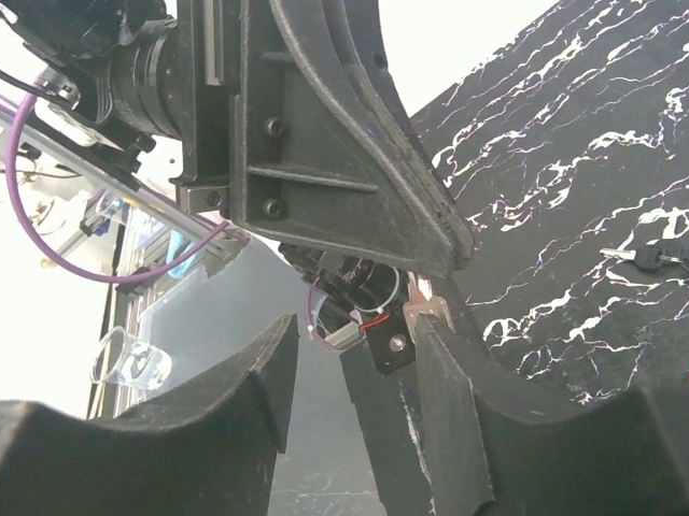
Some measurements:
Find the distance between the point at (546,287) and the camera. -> 0.429 metres
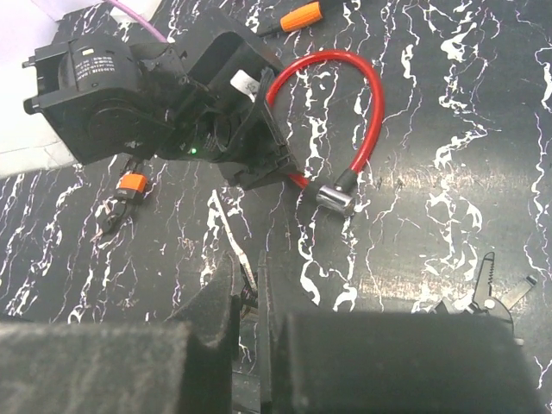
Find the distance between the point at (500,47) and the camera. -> 0.442 metres
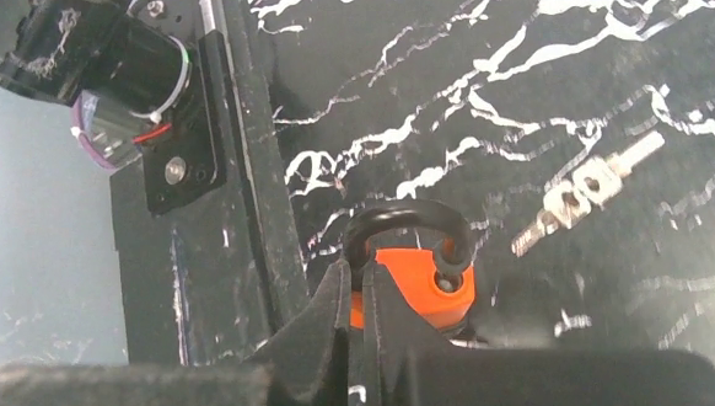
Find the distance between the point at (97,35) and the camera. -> 0.311 metres
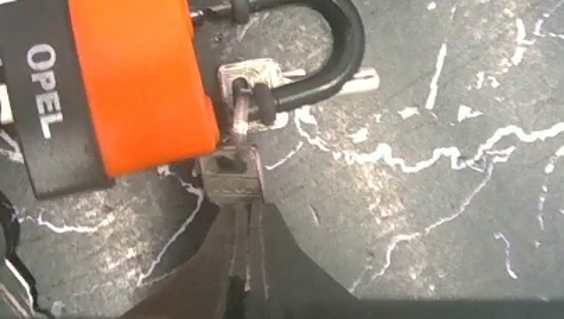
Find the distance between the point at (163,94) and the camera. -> 0.131 metres
